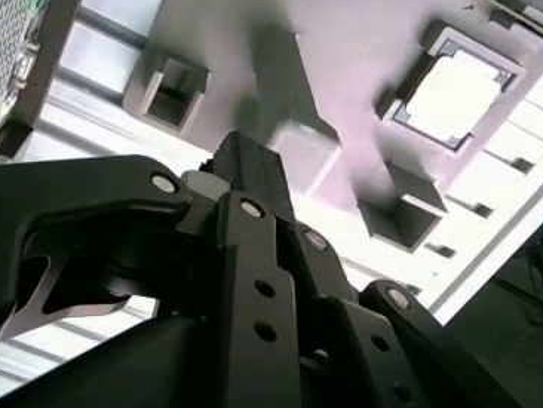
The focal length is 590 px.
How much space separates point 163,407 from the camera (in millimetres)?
73

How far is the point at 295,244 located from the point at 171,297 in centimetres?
3.1

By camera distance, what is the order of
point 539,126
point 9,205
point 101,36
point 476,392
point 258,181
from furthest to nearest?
point 539,126 > point 101,36 > point 258,181 > point 476,392 > point 9,205

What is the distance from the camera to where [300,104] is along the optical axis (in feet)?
0.79

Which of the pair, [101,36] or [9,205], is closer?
[9,205]

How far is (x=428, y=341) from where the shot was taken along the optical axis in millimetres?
116

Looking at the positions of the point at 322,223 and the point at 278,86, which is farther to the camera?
the point at 322,223

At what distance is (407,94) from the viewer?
353mm

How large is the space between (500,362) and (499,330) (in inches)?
4.82

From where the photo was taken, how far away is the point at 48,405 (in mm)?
64

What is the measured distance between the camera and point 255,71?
1.132ft

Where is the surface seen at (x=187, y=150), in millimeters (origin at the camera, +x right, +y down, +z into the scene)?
(-55, -35, 381)

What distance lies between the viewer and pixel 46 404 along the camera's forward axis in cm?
6.5

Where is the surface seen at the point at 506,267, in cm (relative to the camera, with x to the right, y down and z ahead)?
(51.6, 14.1, 136.6)

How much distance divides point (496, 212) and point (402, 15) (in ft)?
0.53

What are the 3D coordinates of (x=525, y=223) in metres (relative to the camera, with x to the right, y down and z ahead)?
(0.174, 0.013, 0.426)

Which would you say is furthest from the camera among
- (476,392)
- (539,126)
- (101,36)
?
(539,126)

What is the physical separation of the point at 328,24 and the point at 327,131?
13.3 centimetres

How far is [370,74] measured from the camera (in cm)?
35.6

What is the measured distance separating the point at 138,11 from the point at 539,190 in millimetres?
285

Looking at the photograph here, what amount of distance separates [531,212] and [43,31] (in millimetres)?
336

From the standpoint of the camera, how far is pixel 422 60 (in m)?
0.35

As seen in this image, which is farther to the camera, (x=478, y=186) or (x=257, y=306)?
(x=478, y=186)
